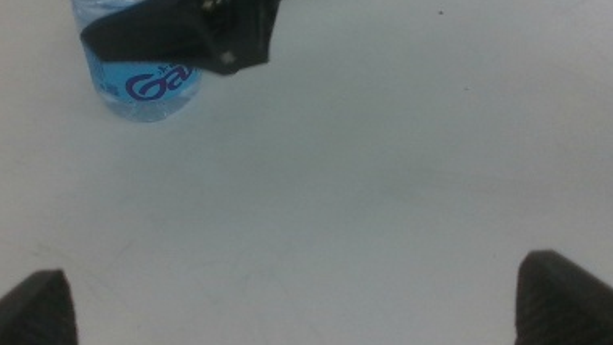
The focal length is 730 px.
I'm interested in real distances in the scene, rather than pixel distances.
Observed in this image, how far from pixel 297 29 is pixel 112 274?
20.2cm

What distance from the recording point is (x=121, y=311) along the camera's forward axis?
35.9 cm

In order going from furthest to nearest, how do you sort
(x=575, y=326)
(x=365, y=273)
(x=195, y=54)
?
1. (x=365, y=273)
2. (x=195, y=54)
3. (x=575, y=326)

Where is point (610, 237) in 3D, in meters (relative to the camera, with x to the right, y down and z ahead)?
(0.158, 0.034, 0.391)

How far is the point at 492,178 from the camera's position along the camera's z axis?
1.347 feet

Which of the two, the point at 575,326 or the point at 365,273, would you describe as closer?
the point at 575,326

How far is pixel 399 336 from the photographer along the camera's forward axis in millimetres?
356

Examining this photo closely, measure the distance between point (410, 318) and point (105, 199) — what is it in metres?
0.173

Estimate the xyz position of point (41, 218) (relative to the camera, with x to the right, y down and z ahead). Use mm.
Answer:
(-142, 24, 388)

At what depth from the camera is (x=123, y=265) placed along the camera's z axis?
1.227ft

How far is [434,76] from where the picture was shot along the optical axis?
0.454 m

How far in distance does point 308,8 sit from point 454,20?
0.097 metres

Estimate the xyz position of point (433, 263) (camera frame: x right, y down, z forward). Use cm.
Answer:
(6.4, 4.6, 37.9)

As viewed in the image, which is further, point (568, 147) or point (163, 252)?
point (568, 147)

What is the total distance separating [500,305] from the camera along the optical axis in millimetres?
367

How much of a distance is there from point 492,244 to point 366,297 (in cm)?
7.4

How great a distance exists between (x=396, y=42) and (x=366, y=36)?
0.019 m

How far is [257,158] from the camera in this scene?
416 mm

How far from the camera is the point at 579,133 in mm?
431

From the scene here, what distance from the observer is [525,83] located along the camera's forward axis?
0.452 m

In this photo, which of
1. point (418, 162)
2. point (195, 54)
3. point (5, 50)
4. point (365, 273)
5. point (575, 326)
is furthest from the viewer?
point (5, 50)

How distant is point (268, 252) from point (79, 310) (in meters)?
0.097
